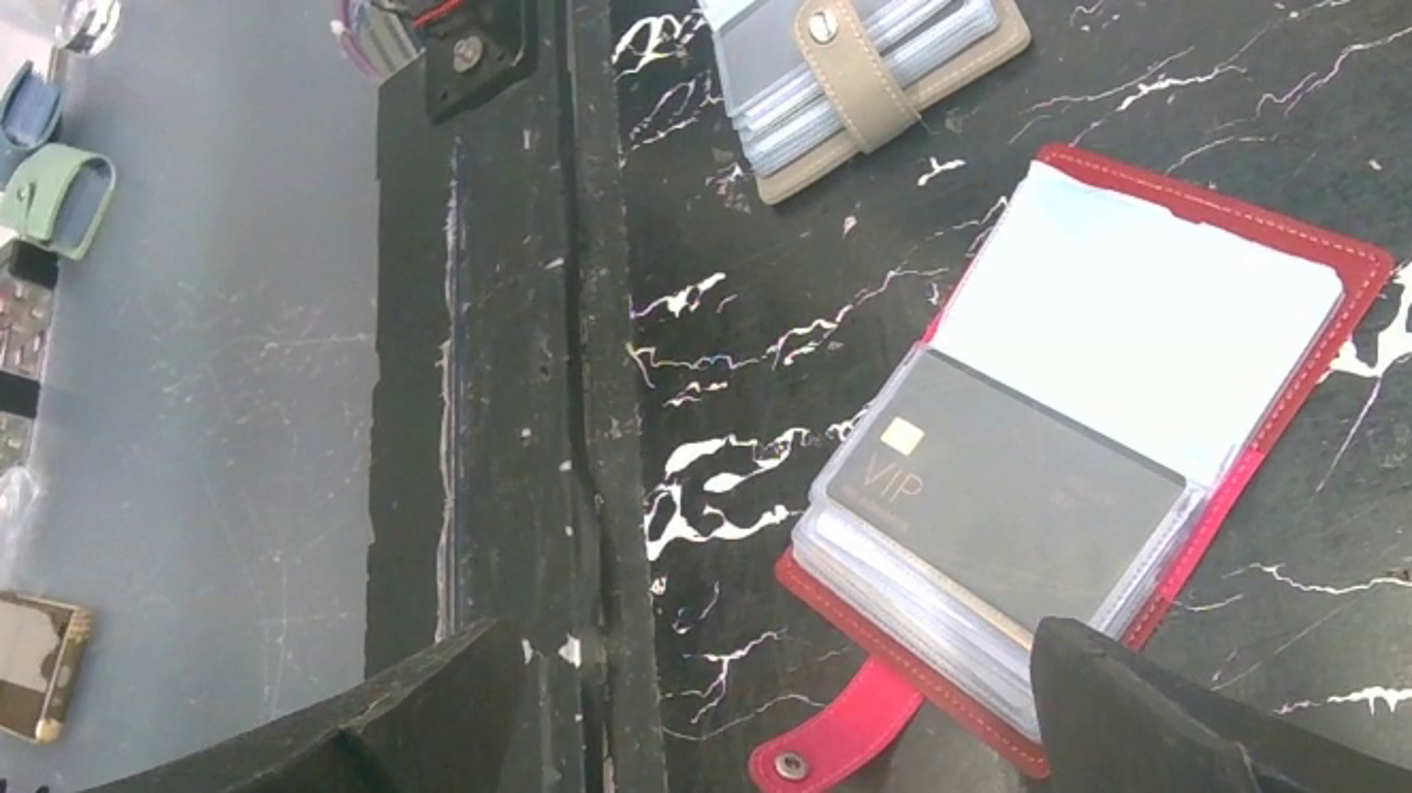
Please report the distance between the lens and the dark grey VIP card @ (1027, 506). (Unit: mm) 244 mm.
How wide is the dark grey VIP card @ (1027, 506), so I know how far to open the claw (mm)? 52 mm.
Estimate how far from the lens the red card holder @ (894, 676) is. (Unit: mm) 270 mm.
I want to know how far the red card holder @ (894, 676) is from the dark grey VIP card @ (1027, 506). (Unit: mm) 64 mm.
